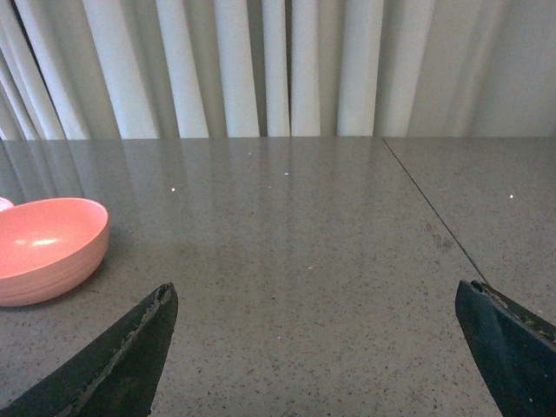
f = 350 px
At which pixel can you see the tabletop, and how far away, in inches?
column 431, row 217, 17.4 in
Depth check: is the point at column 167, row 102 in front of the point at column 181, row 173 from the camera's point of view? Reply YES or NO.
NO.
